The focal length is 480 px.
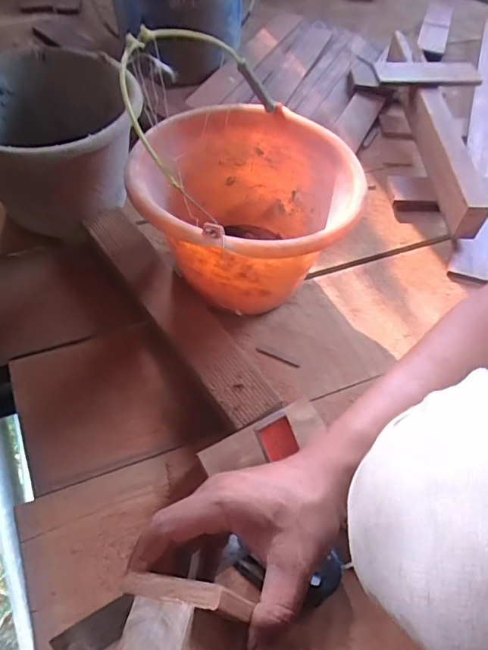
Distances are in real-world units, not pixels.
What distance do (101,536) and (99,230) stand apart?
0.438 meters

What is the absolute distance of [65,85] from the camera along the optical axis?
76.5cm

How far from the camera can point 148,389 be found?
24.58 inches

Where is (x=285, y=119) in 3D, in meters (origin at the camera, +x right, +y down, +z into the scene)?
(0.057, -0.286, 0.662)

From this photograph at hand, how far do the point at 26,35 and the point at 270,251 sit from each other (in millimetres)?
1041

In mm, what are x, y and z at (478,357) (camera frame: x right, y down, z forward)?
(173, 24, 351)

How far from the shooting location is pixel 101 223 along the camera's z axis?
741 millimetres

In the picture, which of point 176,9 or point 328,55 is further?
point 328,55

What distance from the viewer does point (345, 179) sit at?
2.060ft

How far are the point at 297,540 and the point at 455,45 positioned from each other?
1499 mm

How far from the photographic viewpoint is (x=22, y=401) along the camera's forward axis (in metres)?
0.616

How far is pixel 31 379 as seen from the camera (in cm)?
63.3

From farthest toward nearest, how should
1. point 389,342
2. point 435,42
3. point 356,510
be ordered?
point 435,42
point 389,342
point 356,510

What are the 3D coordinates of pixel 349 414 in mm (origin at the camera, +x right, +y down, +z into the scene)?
(78, 65, 350)

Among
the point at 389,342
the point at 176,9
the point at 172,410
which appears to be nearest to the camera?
the point at 172,410

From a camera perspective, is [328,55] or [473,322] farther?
[328,55]

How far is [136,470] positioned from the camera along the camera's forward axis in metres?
0.567

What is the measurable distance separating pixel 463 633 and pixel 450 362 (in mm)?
212

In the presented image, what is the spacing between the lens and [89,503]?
1.779 ft

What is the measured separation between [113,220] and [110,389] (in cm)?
27.4

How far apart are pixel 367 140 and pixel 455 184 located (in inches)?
10.26

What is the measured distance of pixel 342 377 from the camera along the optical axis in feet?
2.142

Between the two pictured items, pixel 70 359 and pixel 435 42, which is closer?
pixel 70 359
